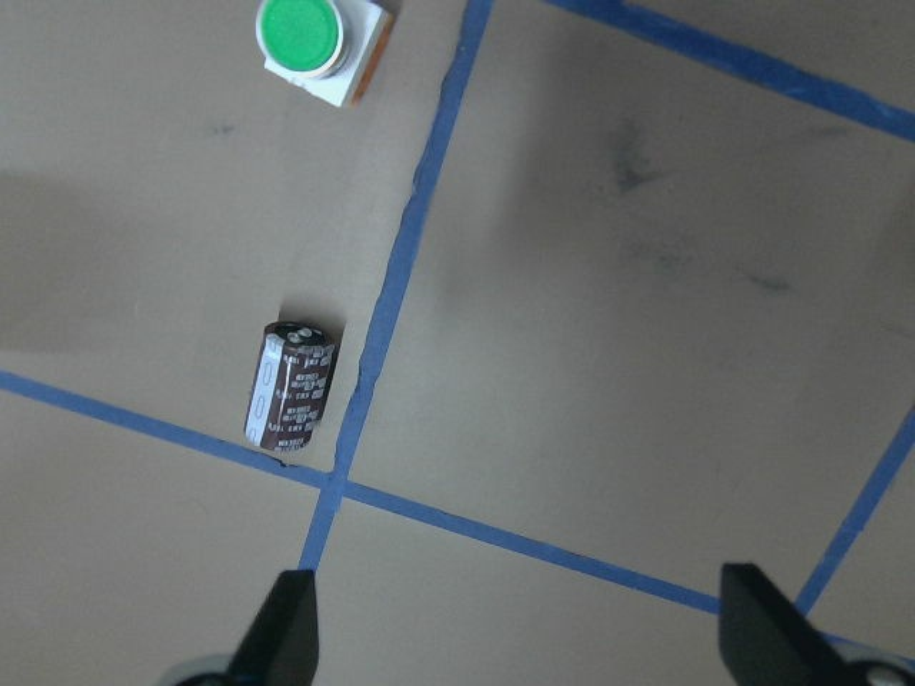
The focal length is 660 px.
What translation, in centimeters, carries the fingertip point onto the capacitor? Express it along the camera axes: x right, y up, z backward.
Answer: -8.4, 3.9, -11.4
